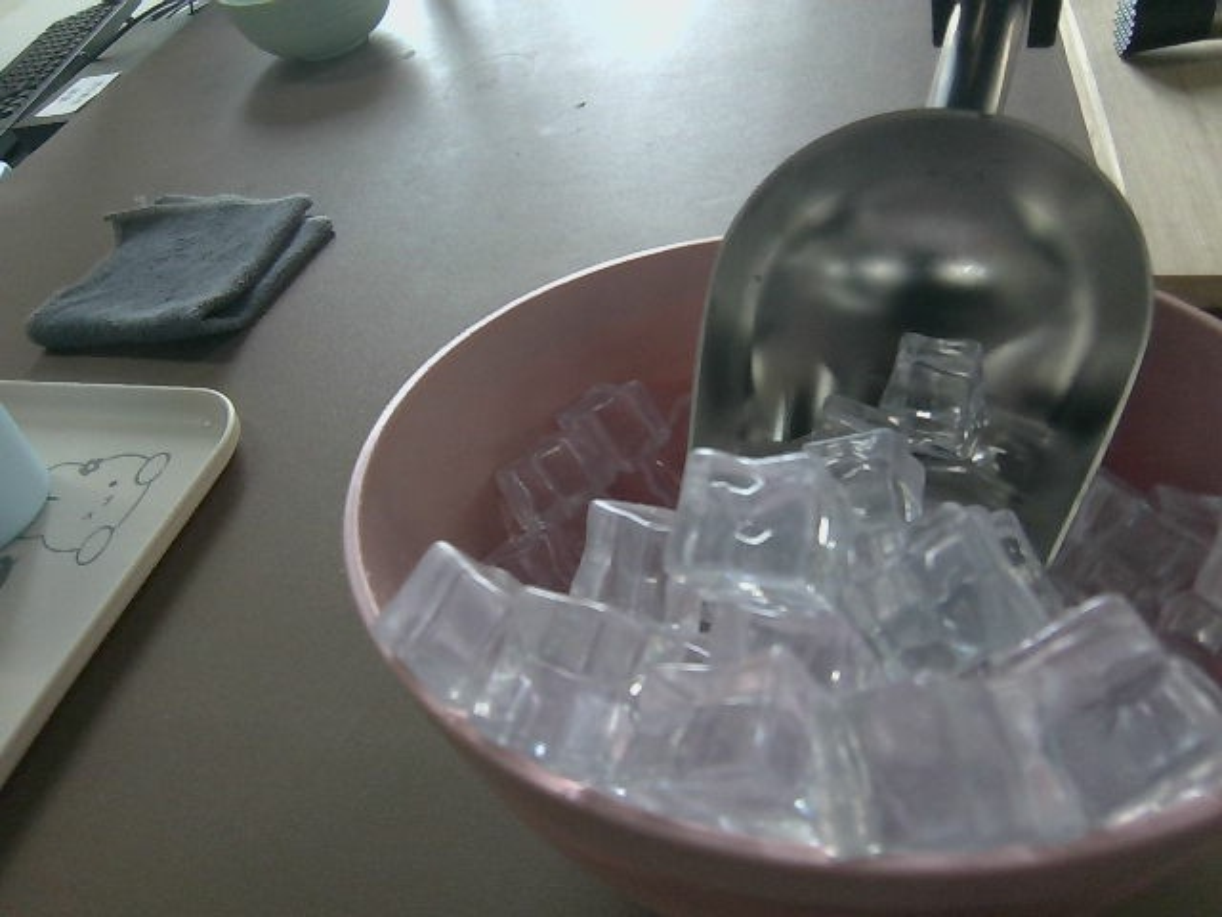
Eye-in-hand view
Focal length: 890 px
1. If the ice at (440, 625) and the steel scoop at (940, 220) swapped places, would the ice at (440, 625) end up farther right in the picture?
yes
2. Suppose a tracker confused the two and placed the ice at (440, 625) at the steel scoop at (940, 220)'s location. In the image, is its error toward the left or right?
right
